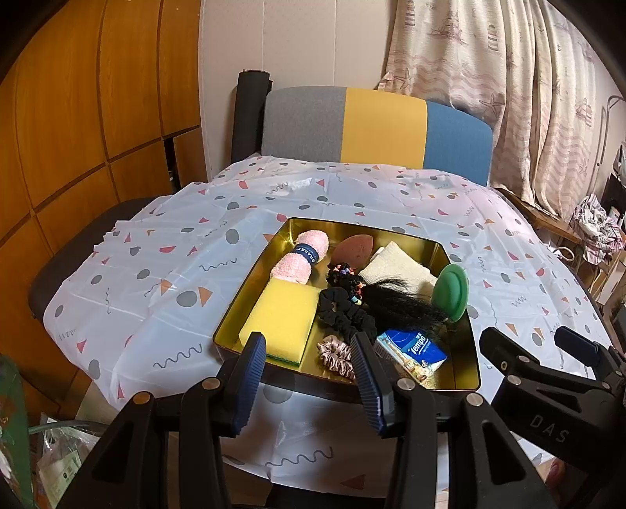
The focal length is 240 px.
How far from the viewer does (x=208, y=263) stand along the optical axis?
39.6cm

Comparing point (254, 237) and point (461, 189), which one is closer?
point (254, 237)

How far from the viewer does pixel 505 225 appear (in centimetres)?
53.7

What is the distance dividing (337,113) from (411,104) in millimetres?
353

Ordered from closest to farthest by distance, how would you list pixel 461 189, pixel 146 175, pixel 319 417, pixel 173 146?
pixel 319 417 < pixel 461 189 < pixel 146 175 < pixel 173 146

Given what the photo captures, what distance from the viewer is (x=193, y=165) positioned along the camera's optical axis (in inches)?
49.05

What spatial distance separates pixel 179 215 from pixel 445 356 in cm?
61.2

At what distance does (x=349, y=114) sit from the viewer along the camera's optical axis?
892 mm

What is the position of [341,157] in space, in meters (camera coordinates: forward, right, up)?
(0.988, 0.155, 0.522)

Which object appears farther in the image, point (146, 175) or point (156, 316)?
point (146, 175)

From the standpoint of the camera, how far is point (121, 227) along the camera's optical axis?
0.49m

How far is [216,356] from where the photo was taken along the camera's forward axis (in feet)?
0.85

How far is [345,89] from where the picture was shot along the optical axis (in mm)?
868

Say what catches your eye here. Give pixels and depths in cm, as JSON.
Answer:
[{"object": "pink scrunchie", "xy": [337, 354], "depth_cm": 25.8}]

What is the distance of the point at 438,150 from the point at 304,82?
2.543 ft

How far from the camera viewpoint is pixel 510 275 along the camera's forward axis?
1.340 ft

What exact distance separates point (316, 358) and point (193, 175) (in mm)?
1413

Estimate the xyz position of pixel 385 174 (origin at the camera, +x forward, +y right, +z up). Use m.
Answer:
(0.890, 0.320, 0.402)
